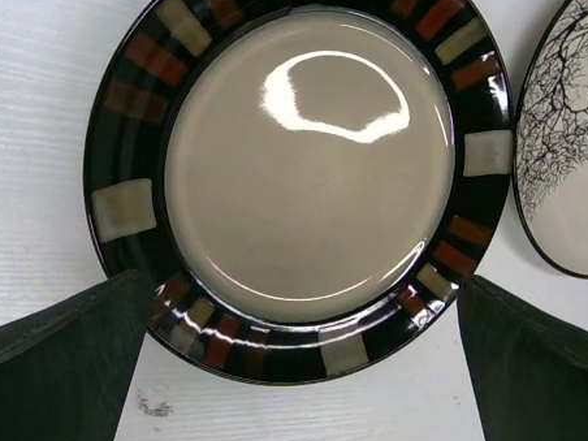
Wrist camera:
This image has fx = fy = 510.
> So how far away from us is pixel 193,207 in this picture in metres?
0.243 m.
> Next: pixel 34,259 or pixel 426,246, which is closer to the camera?
Pixel 34,259.
> In this image, is pixel 275,301 over 0.6 m away from the camera? True or false?
False.
> i need the depth for pixel 436,208
I need it in metres.
0.291 m.
> Is pixel 364,420 nearer the camera than pixel 142,96 is? True or false?
False.
